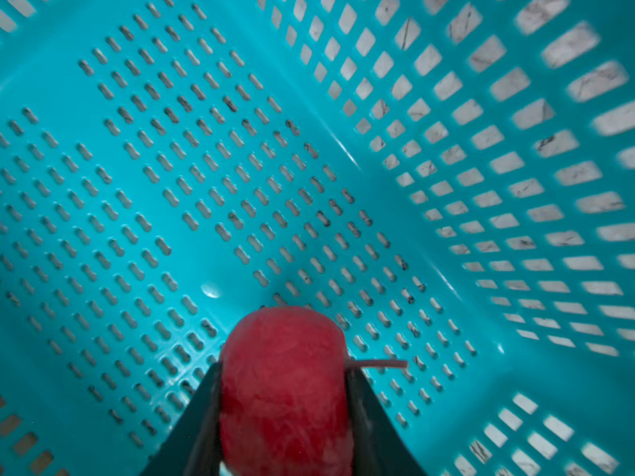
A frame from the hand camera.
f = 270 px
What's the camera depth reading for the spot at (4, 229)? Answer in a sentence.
Its depth is about 11.8 centimeters.
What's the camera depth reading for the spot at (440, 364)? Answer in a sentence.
Its depth is about 16.7 centimeters.
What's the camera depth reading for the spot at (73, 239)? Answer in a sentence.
Its depth is about 12.4 centimeters.
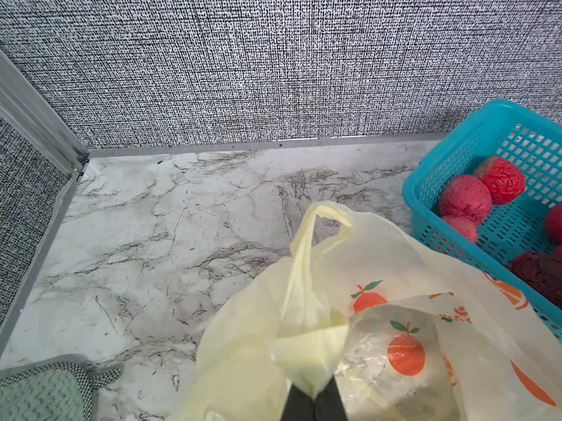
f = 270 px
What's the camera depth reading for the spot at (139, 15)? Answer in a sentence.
Its depth is about 37.3 centimeters.
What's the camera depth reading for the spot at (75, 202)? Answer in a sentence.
Its depth is about 44.3 centimeters.
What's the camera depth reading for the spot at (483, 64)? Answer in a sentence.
Its depth is about 41.4 centimeters.
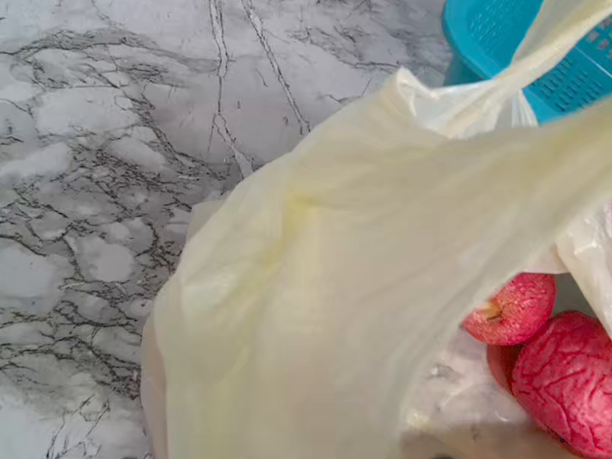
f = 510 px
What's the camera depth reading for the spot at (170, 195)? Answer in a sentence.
Its depth is about 29.6 centimeters.
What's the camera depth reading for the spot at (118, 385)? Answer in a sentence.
Its depth is about 25.2 centimeters.
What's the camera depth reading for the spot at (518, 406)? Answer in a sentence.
Its depth is about 30.5 centimeters.
